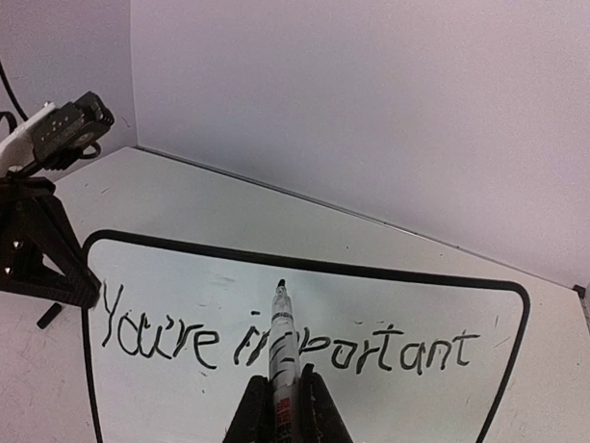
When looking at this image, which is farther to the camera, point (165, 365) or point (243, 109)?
point (243, 109)

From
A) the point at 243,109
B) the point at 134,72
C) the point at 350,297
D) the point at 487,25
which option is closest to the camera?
the point at 350,297

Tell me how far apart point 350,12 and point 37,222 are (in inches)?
20.87

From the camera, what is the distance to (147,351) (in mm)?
196

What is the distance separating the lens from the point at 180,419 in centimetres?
19.6

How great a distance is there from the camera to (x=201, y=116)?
0.71 m

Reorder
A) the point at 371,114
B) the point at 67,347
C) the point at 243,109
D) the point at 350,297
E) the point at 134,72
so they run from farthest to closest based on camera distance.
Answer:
the point at 134,72 > the point at 243,109 > the point at 371,114 > the point at 67,347 > the point at 350,297

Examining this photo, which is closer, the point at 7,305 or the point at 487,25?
the point at 7,305

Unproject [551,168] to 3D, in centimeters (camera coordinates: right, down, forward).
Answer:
(43.4, -9.0, 44.1)

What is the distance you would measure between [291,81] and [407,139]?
0.24 metres

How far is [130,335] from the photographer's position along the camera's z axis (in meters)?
0.20

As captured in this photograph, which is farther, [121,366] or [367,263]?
[367,263]

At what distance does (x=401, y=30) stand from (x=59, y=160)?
1.653 ft

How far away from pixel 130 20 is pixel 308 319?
84.1cm

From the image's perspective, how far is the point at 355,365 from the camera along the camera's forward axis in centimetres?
18.8

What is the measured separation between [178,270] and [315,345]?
9.5cm

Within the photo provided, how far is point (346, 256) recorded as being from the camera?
0.51 m

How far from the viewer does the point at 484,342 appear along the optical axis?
18.3 cm

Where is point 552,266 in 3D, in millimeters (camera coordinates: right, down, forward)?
(508, 87, 511)

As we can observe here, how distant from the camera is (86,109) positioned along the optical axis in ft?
0.56

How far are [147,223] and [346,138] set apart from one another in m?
0.39

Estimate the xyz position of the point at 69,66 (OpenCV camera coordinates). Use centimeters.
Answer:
(-51.6, -35.9, 58.2)

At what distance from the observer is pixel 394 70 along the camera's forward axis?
1.617 feet
